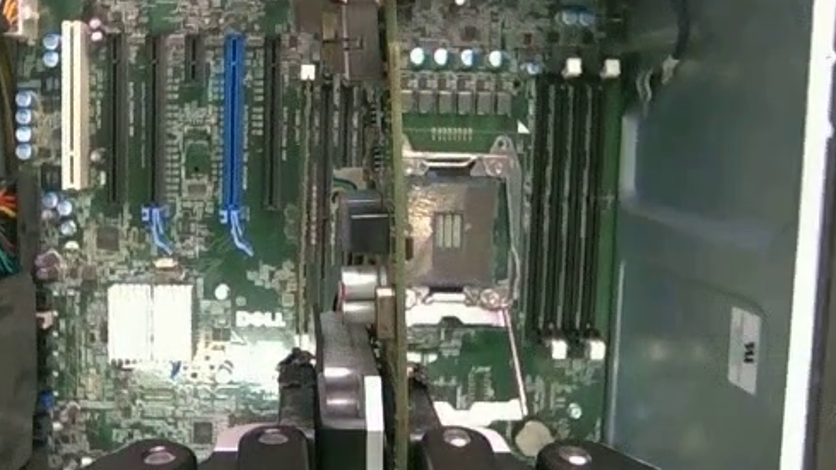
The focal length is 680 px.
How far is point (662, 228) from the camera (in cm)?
31.8
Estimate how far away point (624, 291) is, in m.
0.354
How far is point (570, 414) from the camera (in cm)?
36.8
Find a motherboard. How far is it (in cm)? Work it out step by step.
Position in the image: (200, 151)
Endpoints: (41, 212), (612, 197)
Size in the image = sqrt((612 - 41)^2 + (212 - 197)^2) = 571 px
Physical size: about 30.3 cm
Depth = focal length * physical size / size in the image = 680 * 30.3 / 571 = 36.1 cm
